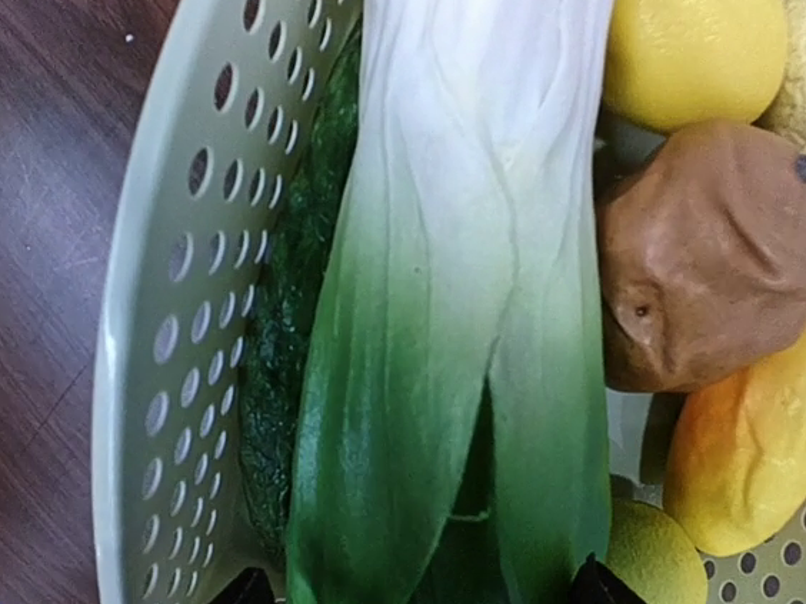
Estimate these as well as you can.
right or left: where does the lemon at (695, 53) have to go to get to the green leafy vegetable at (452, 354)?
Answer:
Left.
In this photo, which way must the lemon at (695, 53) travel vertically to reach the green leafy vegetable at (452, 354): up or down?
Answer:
Down.
